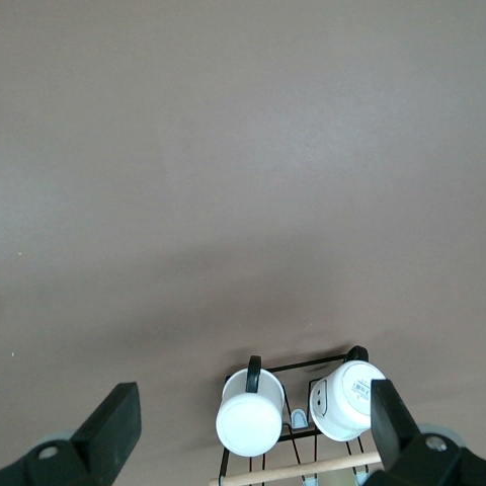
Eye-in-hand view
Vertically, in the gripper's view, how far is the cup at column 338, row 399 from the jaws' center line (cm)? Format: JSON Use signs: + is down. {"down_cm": 18.3}
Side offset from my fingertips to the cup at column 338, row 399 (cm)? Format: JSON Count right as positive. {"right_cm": 8.8}
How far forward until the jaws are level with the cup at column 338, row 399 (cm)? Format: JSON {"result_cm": 32.9}
